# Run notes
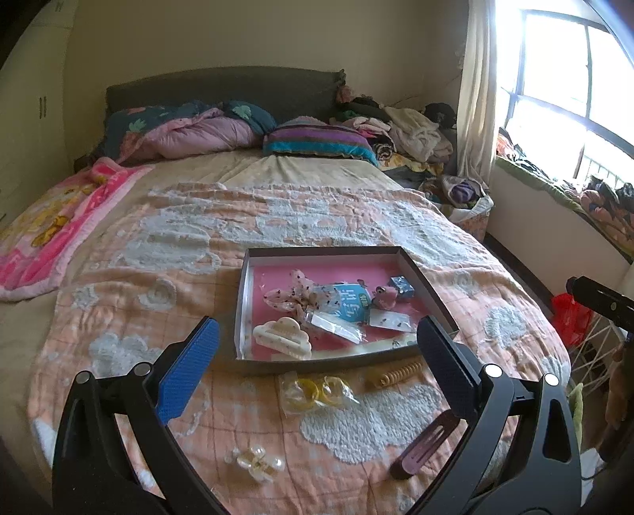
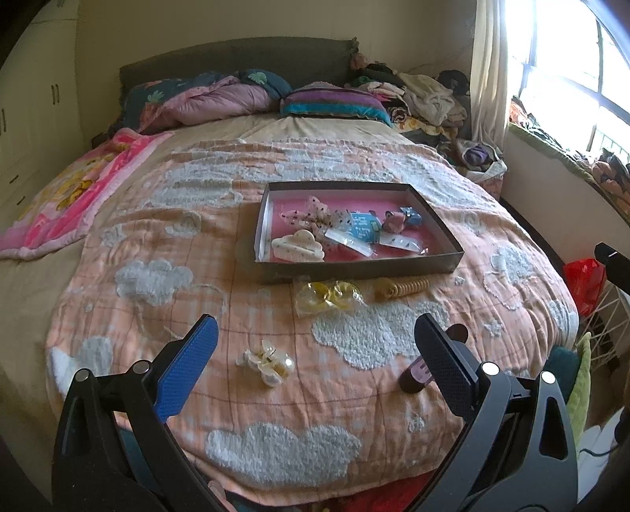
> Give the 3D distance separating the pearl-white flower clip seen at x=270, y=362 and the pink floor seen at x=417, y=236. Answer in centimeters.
31.4 centimetres
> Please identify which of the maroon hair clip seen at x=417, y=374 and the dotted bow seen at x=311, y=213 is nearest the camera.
the maroon hair clip
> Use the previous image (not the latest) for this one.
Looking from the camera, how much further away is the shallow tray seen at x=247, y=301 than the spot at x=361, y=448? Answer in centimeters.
16.0 centimetres
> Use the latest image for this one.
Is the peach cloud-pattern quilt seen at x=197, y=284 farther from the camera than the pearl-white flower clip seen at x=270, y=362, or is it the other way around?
the peach cloud-pattern quilt
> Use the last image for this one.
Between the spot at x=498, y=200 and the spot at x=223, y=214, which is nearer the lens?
the spot at x=223, y=214
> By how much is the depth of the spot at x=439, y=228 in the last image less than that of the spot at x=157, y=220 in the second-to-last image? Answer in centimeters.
14.9 centimetres
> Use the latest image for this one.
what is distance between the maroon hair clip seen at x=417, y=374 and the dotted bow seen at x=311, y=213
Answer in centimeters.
28.2 centimetres
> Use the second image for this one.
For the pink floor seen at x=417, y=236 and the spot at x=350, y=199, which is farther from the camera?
the spot at x=350, y=199
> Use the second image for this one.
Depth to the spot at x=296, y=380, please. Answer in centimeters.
22.5 centimetres
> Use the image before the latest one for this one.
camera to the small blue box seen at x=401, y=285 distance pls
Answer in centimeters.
39.0 centimetres
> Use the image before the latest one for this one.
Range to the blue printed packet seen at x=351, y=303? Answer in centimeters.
37.9 centimetres
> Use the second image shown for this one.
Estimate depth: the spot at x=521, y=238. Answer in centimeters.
43.2 centimetres
